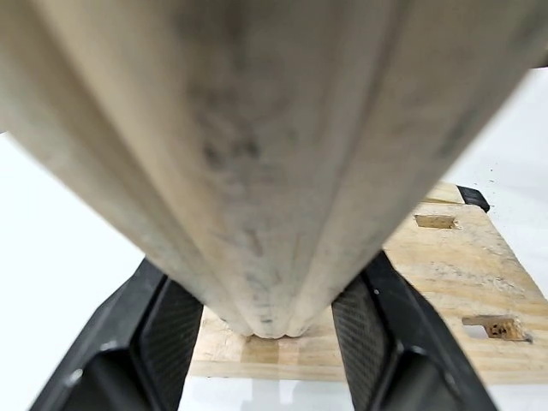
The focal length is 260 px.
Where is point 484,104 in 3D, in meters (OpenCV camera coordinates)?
(0.027, -0.015, 0.033)

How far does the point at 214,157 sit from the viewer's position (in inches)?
1.42

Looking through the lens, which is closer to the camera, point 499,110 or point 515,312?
point 499,110

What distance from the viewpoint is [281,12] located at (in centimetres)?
2.6

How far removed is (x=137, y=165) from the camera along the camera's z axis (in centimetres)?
3.9

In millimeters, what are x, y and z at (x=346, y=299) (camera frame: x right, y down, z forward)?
(19, 21, 69)

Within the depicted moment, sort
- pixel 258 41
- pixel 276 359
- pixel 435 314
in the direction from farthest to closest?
1. pixel 276 359
2. pixel 435 314
3. pixel 258 41

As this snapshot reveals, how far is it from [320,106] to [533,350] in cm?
15.4

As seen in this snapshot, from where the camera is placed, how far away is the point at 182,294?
0.068 meters

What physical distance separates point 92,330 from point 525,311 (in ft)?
0.569

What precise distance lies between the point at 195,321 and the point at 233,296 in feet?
0.052

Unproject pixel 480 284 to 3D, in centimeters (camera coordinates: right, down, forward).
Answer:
(10.2, 3.2, 12.8)

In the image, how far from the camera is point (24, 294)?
172 millimetres

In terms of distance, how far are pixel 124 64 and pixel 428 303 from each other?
0.072 metres

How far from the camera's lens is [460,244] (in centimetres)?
14.6

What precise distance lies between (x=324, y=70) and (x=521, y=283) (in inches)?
6.57

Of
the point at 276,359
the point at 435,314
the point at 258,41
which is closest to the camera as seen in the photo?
the point at 258,41

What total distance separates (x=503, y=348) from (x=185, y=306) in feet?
0.451

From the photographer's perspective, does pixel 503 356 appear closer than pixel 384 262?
No

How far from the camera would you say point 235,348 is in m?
0.113

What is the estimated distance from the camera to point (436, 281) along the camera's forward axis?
0.128 meters

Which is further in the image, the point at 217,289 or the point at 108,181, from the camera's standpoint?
the point at 217,289

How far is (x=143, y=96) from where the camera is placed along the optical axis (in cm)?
3.1
